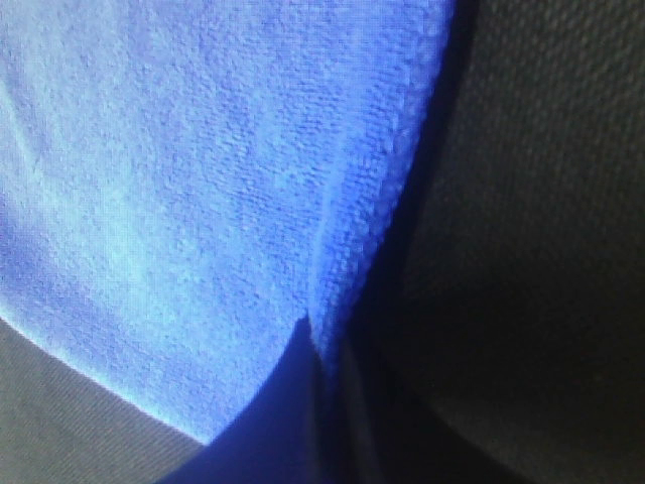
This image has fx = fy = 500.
need distance the point at (321, 268) to the point at (529, 457)
Report lengths in centimetres. Number only.

6

does the point at (175, 112) sit closer to the lens than the point at (413, 251) does
True or false?

false

Please tell me the depth of the point at (321, 268) as seen from the camera. Report lengths in centimetres. Number only.

11

Depth reading at the point at (124, 28)? Report lengths in centimetres. Number only.

13

the depth at the point at (640, 280)? Report lengths in centimetres. Number only.

8

Judge whether the point at (529, 457) lies more than 20 centimetres away from the camera. True or false?

false

What is the Euclidean distance between the point at (413, 251) and the point at (124, 28)? Report lengths in centimetres. Number only.

9

